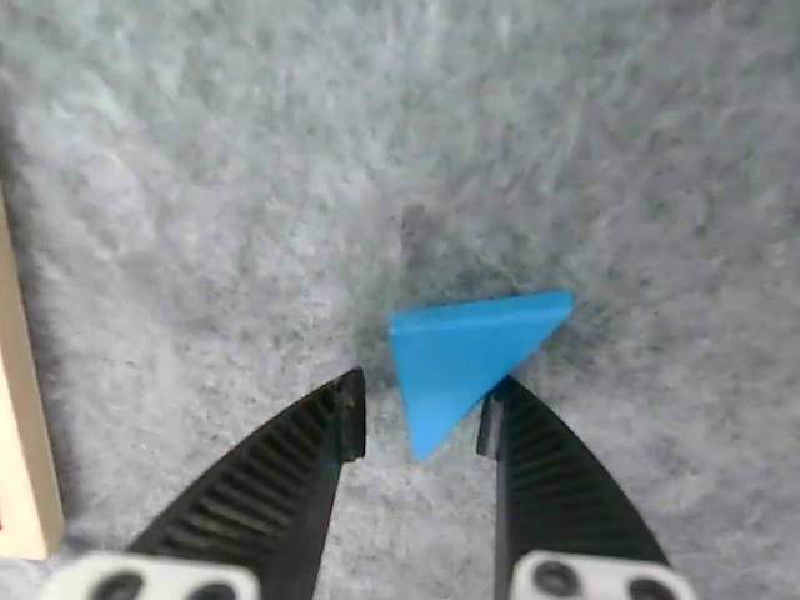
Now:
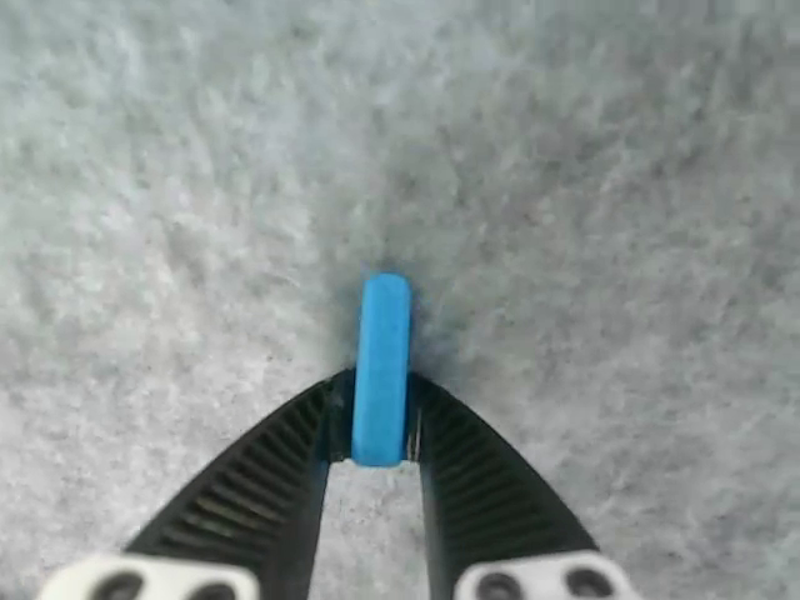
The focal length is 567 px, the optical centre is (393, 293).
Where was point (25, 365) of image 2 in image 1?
[204, 320]
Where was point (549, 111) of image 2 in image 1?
out of view
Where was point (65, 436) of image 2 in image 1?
[218, 396]
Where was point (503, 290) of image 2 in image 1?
[711, 327]
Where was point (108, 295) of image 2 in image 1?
[317, 266]
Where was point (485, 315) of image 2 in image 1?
[685, 347]
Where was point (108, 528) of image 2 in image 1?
hidden
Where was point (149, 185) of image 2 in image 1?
[402, 167]
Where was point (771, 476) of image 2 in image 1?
out of view
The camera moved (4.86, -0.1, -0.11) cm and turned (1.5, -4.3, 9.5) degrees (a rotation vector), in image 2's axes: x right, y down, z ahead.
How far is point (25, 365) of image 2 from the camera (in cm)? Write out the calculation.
In image 1: (204, 320)
Lens distortion: small
Without the rotation = (204, 320) rotated by (-1.5, 4.3, -9.5) degrees = (258, 361)
Shift in x = 258 - 25 = 233 px
Pixels from centre = 258 - 393 = -135 px
Depth = (focal length * move right - pixels from centre * move ahead) / shift = (567 * 4.86 - (-135) * (-0.11)) / 233 = (2755.62 - 14.85) / 233 = 2740.77 / 233 = 11.8 cm
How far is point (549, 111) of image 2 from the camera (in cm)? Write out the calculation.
In image 1: out of view, so can't triangulate
Depth ~ 9.2 cm
